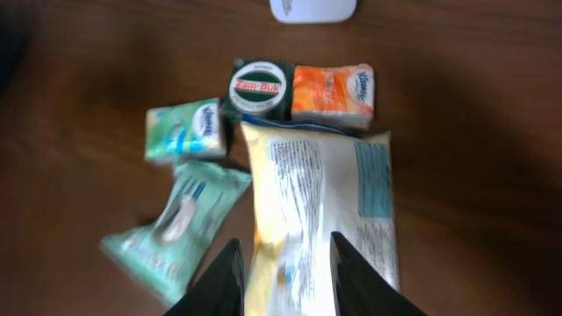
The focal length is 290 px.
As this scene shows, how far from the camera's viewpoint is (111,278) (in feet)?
0.86

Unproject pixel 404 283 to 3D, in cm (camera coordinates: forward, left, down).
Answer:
(23.0, -10.2, 10.3)

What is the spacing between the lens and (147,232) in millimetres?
230

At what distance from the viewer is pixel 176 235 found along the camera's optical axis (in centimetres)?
22.8

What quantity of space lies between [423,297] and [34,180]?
1.309 feet

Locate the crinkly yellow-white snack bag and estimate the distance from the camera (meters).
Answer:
[320, 193], 0.204 meters

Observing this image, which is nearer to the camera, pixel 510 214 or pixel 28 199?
pixel 510 214

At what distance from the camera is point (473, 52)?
0.28 metres

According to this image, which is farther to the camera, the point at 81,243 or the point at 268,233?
the point at 81,243

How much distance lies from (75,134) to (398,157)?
0.34 meters

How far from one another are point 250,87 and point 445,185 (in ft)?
0.65

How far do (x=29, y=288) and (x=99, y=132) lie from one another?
0.16 meters

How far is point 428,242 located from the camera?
0.24m

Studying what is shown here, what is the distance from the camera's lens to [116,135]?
30.9cm

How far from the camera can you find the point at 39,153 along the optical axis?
12.47 inches

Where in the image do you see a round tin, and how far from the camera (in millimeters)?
(259,88), 275 millimeters

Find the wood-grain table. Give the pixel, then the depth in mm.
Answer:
(492, 176), 245 mm

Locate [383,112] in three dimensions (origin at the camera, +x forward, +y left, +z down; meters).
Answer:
(0.275, -0.102, -0.043)

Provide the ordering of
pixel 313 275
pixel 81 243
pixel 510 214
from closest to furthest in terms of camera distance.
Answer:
pixel 313 275 < pixel 510 214 < pixel 81 243

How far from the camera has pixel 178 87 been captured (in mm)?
317
